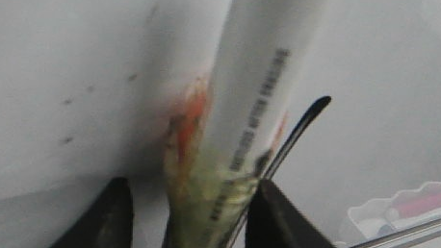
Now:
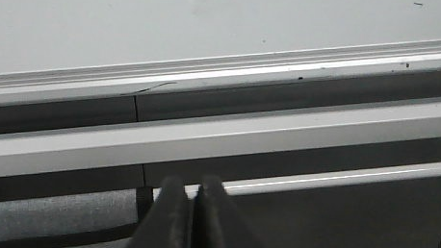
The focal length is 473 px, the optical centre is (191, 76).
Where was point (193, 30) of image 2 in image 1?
out of view
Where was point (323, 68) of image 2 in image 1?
out of view
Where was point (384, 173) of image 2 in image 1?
out of view
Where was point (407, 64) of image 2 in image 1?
out of view
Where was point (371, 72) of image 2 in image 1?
out of view
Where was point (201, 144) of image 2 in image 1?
out of view
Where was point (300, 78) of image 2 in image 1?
out of view
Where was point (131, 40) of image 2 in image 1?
out of view
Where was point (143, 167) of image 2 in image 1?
out of view
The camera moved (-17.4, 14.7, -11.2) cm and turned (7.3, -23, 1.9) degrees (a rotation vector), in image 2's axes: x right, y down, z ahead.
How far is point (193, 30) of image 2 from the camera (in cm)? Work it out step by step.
Match in image 1: out of view, so can't triangulate
Depth by eye ≈ 25.9 cm
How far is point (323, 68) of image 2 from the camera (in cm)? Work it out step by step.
Match in image 1: out of view, so can't triangulate
Depth by eye ≈ 27.4 cm
